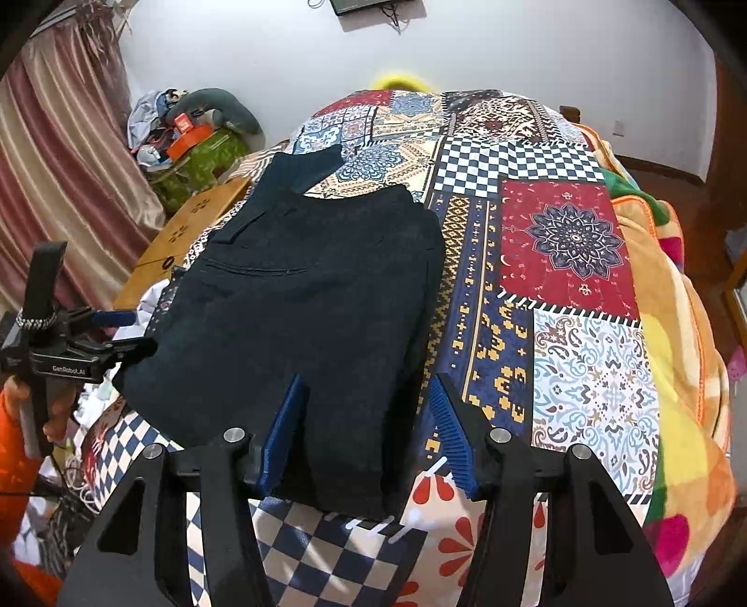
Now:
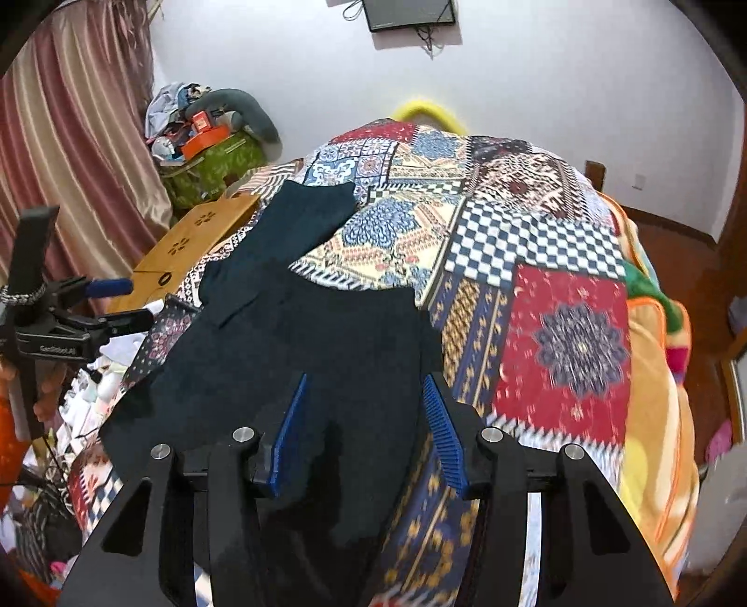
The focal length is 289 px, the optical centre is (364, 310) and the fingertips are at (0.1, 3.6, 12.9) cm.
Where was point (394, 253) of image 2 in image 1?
[386, 182]
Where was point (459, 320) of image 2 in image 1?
[454, 224]
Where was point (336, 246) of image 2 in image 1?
[332, 182]
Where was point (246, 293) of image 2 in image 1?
[254, 218]
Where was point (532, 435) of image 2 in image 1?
[546, 310]
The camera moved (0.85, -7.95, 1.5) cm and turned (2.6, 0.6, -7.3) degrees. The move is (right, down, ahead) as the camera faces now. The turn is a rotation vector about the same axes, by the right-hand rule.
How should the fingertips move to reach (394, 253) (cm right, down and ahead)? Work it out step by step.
In image 1: (386, 182)
Lens distortion: too large to triangulate
Depth by eye ~ 35.6 cm
Right of the camera = (x - centre x) * depth / focal length = (394 - 364) * 35.6 / 289 = 3.7 cm
Down from the camera = (y - centre y) * depth / focal length = (253 - 310) * 35.6 / 289 = -7.0 cm
Offset = (right, down, depth) - fingertips = (3.7, -7.0, 35.6) - (0.1, 3.6, 12.9) = (3.6, -10.6, 22.7) cm
Is that point where the fingertips would close? no
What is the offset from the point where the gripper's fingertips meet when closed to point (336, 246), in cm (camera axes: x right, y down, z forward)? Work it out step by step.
In image 1: (332, 182)
Lens distortion: too large to triangulate
Depth by eye ~ 35.3 cm
Right of the camera ~ -3.5 cm
Down from the camera ~ -8.0 cm
Offset = (right, down, depth) - fingertips = (-3.5, -8.0, 35.3) - (0.1, 3.6, 12.9) = (-3.6, -11.6, 22.4) cm
Is that point where the fingertips would close? no
